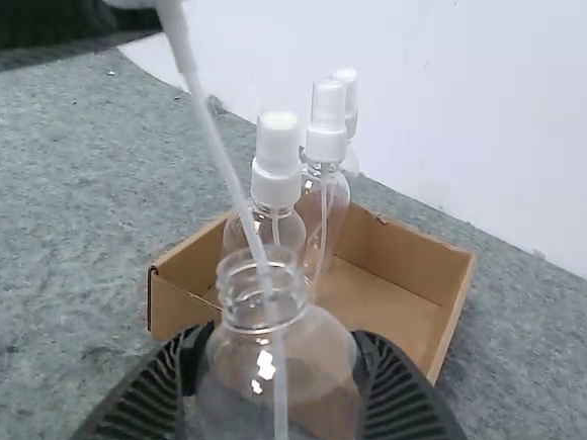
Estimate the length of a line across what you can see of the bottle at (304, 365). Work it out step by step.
Actual size ≈ 4.2 cm
Endpoints: (198, 365), (363, 365)
Size in the image = 363 - 198 = 165 px
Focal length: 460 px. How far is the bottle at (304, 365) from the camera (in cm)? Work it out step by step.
Distance from the camera = focal length * actual size / size in the image = 460 * 4.2 / 165 = 11.7 cm
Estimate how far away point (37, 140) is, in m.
0.41
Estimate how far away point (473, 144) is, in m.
0.43
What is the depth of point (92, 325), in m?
0.26
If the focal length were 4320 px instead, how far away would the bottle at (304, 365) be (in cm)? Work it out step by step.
Distance from the camera = focal length * actual size / size in the image = 4320 * 4.2 / 165 = 110.0 cm
